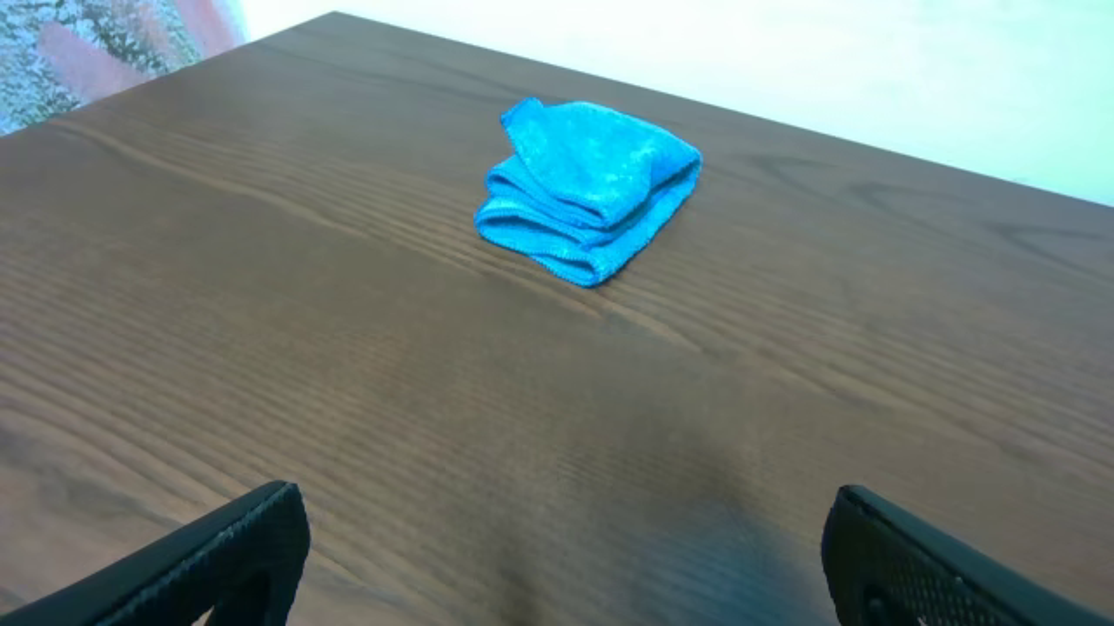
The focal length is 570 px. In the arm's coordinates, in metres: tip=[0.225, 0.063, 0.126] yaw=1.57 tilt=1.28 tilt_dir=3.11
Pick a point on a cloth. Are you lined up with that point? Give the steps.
Cloth: at (594, 183)
Where the gripper would land if lowered straight down: below the picture
Error right in the picture ≈ 0.031 m
Error up in the picture ≈ 0.285 m
Picture right, in the arm's axes = (cos(yaw), sin(yaw)) = (cos(1.57), sin(1.57)) = (0.001, 1.000)
Picture up, in the arm's axes = (-sin(yaw), cos(yaw)) = (-1.000, 0.001)
Move = error right × picture right + error up × picture up = 0.031 × (0.001, 1.000) + 0.285 × (-1.000, 0.001) = (-0.285, 0.031) m
Target = tip + move = (0.225, 0.063) + (-0.285, 0.031) = (-0.060, 0.094) m
Distance to move = √((-0.285)² + 0.031²) = 0.287 m
Lined up (within 0.02 m)? 0.287 ≥ 0.02, so no
